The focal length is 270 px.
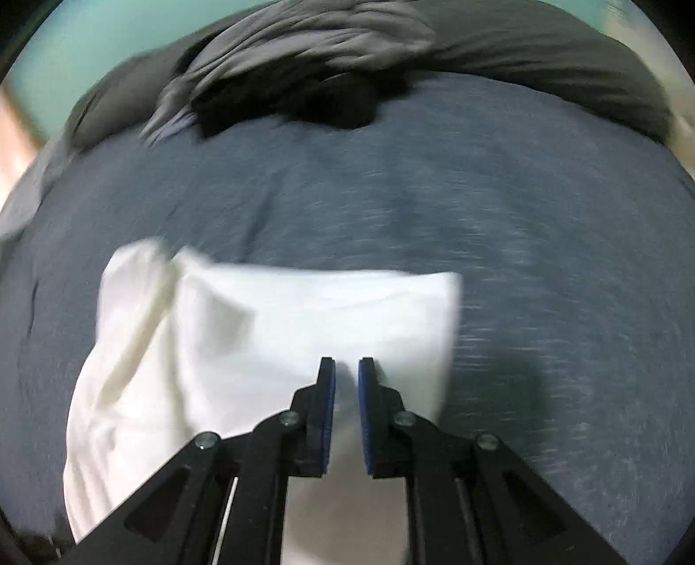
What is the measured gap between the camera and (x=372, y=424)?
7.6cm

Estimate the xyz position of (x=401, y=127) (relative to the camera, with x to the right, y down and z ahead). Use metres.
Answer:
(0.069, -0.197, 0.300)

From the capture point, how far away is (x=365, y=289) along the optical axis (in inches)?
6.41

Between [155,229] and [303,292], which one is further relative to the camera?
[155,229]

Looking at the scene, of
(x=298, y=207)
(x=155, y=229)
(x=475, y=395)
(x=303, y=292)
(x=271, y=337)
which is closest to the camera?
(x=475, y=395)

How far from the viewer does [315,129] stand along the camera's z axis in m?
0.336

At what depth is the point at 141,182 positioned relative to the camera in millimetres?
391

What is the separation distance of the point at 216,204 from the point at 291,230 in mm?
121

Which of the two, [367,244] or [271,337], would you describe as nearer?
[271,337]

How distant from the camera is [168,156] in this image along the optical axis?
42.3 centimetres

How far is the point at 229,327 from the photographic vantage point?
149 mm

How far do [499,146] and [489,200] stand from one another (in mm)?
113

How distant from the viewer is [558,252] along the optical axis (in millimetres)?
162

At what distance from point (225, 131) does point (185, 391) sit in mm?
482

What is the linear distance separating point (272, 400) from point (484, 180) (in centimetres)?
24.6

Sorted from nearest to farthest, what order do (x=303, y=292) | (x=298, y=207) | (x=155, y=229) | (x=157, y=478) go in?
(x=157, y=478)
(x=303, y=292)
(x=298, y=207)
(x=155, y=229)

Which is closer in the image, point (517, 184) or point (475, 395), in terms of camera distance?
point (475, 395)

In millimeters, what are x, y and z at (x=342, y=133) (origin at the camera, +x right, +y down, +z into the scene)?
(-6, -192, 314)

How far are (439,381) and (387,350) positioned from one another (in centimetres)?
3.2

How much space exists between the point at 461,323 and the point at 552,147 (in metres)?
0.292

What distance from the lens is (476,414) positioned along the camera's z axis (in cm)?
11.8

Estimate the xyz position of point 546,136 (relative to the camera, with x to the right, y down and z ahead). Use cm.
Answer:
(26.7, -20.2, 25.3)

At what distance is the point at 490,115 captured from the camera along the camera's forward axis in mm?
295
